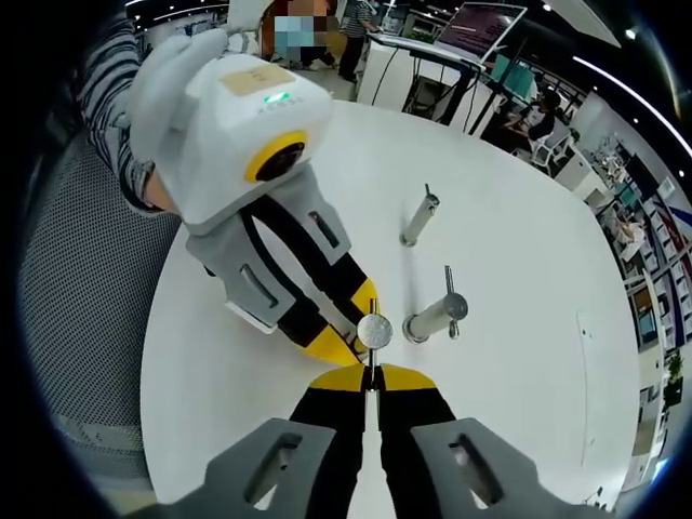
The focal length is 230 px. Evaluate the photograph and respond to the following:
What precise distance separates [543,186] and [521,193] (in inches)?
7.25

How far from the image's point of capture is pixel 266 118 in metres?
0.046

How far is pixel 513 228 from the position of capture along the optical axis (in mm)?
299

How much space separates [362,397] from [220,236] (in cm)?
9.6

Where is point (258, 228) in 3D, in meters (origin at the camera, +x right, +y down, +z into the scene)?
(-0.100, -0.035, 0.208)

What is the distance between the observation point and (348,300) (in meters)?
0.139

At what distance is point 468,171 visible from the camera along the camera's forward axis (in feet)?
1.142

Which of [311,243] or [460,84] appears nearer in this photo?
[311,243]

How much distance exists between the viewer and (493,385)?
17.5cm

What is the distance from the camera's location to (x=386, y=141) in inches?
13.11

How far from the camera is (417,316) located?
0.175 m

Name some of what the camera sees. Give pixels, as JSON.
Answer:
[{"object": "thin cotter pin", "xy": [371, 375]}]

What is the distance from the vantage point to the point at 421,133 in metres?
0.379

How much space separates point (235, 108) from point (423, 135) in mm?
423

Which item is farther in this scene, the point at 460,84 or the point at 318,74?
the point at 318,74

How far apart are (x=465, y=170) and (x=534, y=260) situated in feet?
0.625

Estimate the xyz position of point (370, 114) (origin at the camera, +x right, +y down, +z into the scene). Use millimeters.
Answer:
(19, -294, 380)

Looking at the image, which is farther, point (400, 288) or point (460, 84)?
point (460, 84)
